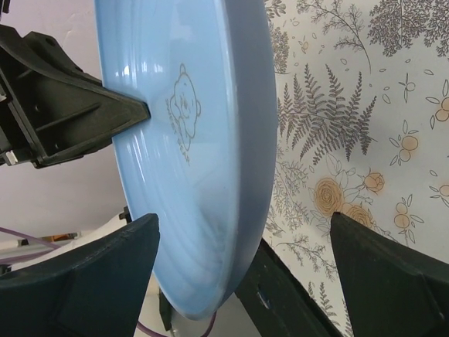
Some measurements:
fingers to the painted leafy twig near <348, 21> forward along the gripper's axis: 20 cm
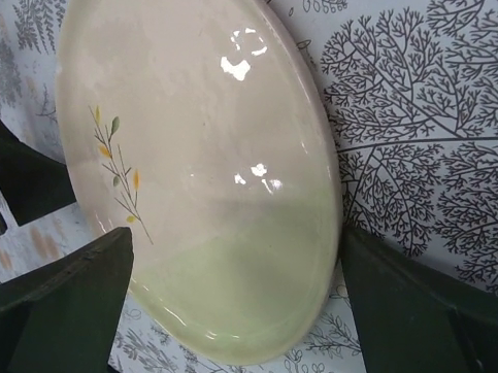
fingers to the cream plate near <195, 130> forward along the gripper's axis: 5 cm
